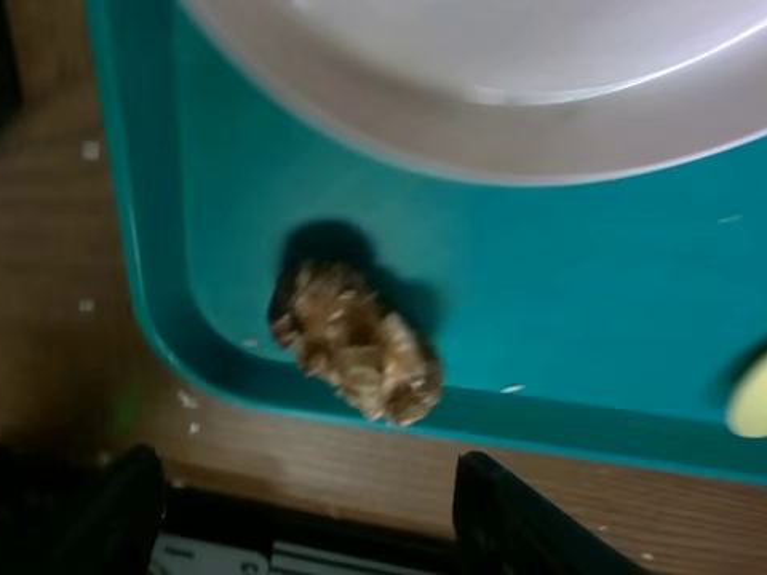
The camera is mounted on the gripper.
(1) Please report the distance between the lens and the brown food chunk at column 357, row 345. A rough figure will do. Write numbers in words.
Solution: seventeen centimetres
(2) what depth is the teal tray at column 601, row 293 at
A rough figure will do. Write numbers in words.
Solution: seventeen centimetres
